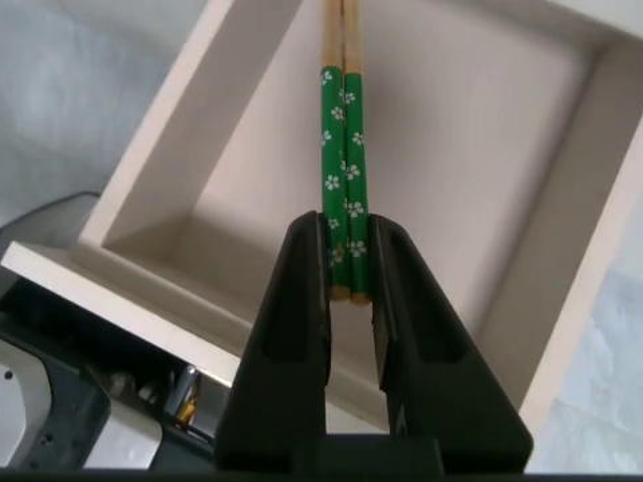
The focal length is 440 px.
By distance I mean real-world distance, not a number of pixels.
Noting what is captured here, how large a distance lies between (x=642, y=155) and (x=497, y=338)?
0.193m

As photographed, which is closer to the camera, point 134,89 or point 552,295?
point 552,295

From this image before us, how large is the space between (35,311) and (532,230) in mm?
665

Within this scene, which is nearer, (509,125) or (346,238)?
(346,238)

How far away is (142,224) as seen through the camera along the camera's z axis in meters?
0.376

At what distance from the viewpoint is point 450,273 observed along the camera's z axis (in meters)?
0.473

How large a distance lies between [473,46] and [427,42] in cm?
5.1

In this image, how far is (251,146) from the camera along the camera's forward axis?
0.475m

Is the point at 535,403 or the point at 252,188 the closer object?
the point at 535,403

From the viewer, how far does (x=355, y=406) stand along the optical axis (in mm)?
282

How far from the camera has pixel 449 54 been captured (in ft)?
1.621

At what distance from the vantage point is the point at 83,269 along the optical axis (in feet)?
0.991

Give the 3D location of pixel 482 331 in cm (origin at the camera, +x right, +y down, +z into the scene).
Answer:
(16.6, 9.4, 45.8)

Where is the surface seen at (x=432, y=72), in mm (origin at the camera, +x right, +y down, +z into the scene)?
(123, -187, 491)

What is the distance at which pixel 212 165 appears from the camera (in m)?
0.460

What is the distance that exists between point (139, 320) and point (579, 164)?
0.403m

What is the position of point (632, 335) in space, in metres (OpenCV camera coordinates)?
(0.582, 0.177, 0.831)

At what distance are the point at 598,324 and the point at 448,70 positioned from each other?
0.619 m

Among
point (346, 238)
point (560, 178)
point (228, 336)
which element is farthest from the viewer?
point (560, 178)

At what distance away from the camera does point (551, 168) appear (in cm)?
48.2

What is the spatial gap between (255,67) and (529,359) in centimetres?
37.0

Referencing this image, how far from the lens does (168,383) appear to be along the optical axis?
2.176 feet

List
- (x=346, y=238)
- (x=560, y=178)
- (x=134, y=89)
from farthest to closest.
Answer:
(x=134, y=89)
(x=560, y=178)
(x=346, y=238)
